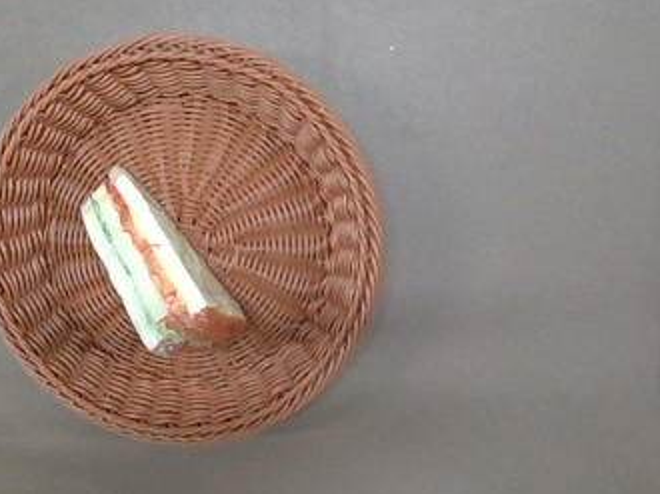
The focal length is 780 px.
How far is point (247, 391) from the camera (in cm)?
60.1
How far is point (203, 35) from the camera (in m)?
0.574
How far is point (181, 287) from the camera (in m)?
0.500
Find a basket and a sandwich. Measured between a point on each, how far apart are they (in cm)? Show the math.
Basket: at (299, 137), depth ≈ 56.6 cm
Sandwich: at (157, 261), depth ≈ 51.5 cm
Gap across the image ≈ 13.4 cm
Depth gap = 56.6 − 51.5 = 5.1 cm
Total distance = √(gap across the image² + depth gap²) = √(13.4² + 5.1²) = 14.3 cm
